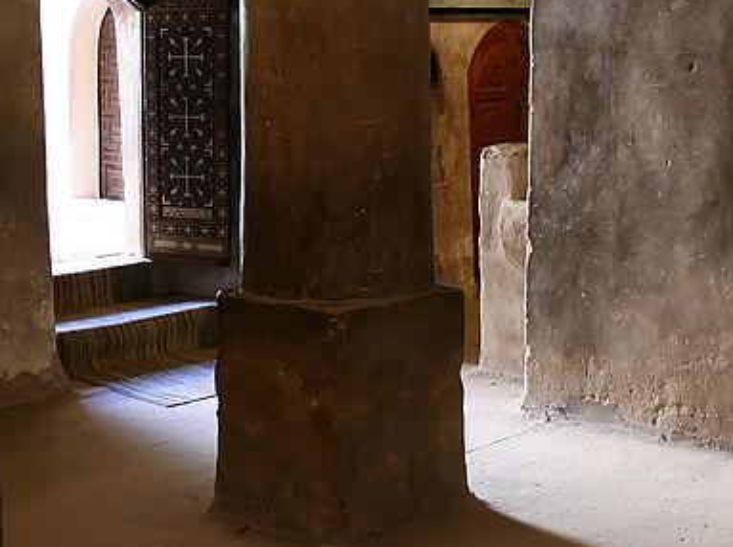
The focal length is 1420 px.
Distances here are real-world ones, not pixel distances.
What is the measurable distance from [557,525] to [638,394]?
1.36m

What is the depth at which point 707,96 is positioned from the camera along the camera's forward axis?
6.39m

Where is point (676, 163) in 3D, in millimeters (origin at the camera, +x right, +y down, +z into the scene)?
(1426, -507, 6534)

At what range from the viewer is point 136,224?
1001 centimetres

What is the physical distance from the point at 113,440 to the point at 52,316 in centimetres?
118

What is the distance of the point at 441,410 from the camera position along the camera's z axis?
5.55 m

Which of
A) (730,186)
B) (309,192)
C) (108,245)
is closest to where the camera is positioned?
(309,192)

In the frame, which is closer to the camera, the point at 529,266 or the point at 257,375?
the point at 257,375

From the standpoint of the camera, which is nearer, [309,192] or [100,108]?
[309,192]

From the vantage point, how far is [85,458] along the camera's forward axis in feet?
21.4

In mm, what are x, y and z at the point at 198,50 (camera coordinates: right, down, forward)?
(-1139, -1506, 9517)

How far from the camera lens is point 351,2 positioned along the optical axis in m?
5.18

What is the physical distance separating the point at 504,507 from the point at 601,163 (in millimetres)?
1881

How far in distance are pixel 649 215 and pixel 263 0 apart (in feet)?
7.64

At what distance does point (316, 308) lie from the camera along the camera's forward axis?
5157 millimetres

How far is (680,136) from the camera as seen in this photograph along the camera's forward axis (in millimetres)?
6505

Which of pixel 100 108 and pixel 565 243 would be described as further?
pixel 100 108

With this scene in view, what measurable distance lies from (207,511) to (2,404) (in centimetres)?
220

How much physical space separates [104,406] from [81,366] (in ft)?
3.19

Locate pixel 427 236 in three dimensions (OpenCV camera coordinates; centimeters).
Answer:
(24, -15, 548)

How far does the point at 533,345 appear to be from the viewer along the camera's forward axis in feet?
23.4

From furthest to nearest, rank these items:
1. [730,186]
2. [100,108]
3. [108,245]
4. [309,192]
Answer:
[100,108], [108,245], [730,186], [309,192]

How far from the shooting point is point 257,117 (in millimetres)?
5318
